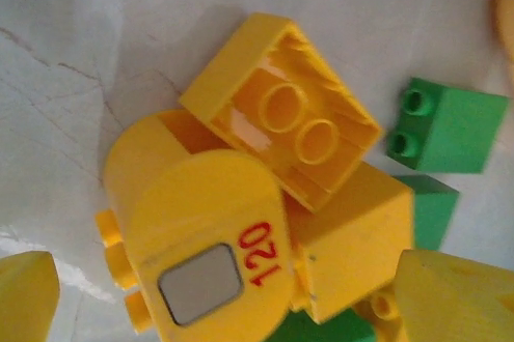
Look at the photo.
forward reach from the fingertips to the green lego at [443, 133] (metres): 0.057
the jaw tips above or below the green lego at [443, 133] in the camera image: below
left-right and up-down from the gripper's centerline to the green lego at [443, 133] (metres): right: 0.077, up: 0.005
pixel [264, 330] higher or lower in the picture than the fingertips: lower
